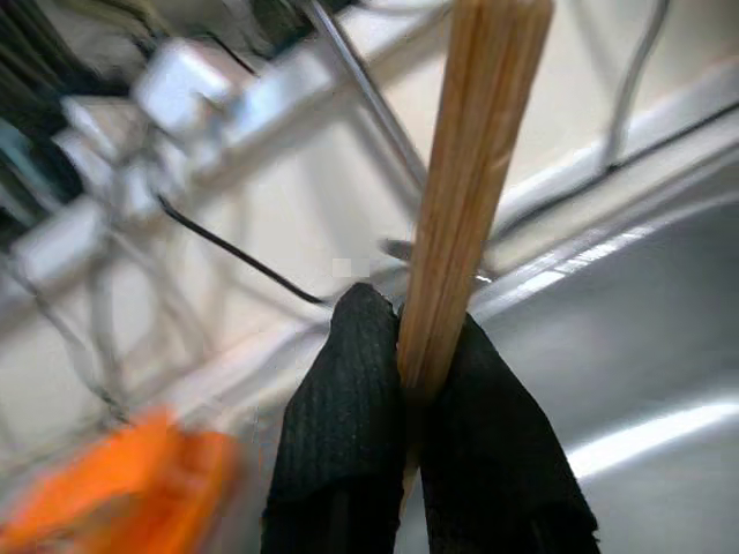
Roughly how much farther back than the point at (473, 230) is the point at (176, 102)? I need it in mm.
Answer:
288
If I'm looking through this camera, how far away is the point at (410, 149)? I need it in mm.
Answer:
351
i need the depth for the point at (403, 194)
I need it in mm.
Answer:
426
